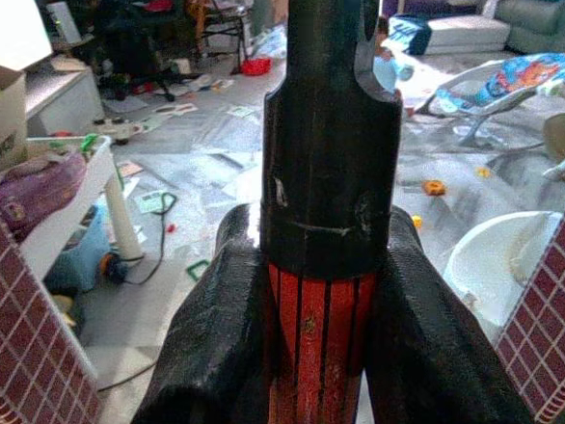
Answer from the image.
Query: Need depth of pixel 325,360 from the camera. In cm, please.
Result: 7.2 centimeters
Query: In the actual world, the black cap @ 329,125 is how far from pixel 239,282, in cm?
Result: 2.9 centimeters
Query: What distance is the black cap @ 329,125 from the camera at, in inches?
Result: 2.3 inches
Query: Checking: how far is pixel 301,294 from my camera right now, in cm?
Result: 6.7 centimeters
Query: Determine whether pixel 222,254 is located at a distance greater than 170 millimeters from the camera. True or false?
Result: False
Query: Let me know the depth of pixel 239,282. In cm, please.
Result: 6.4 centimeters
